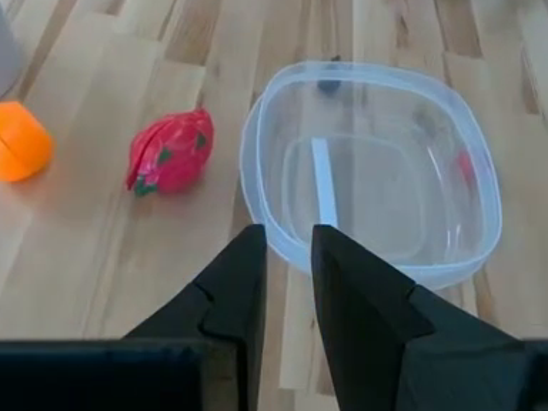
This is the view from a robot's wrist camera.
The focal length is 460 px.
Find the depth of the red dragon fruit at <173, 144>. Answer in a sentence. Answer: The camera is separated from the red dragon fruit at <173, 144> by 30.2 centimetres.
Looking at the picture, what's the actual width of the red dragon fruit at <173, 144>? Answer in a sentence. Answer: The red dragon fruit at <173, 144> is roughly 5.5 centimetres across.
